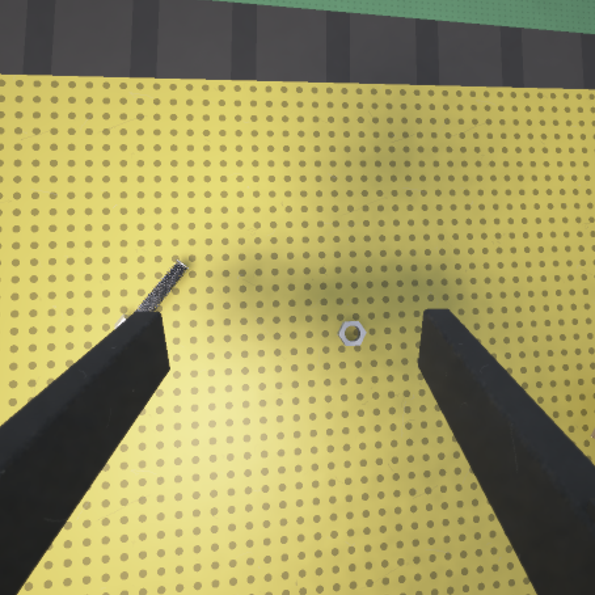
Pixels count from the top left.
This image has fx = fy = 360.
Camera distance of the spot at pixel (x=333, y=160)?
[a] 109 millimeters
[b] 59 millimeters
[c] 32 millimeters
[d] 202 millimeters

d

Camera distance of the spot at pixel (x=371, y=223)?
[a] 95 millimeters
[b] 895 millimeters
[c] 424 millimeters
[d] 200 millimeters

d

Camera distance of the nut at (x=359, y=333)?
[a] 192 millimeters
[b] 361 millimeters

a

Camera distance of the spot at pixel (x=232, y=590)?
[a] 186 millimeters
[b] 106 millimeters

a

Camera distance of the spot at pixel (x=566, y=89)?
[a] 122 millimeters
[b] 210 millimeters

b

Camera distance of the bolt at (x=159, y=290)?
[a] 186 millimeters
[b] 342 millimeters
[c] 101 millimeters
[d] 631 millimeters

a

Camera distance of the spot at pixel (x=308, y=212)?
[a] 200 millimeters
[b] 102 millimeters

a

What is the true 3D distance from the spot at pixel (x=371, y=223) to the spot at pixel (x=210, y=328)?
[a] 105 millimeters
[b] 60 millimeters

a

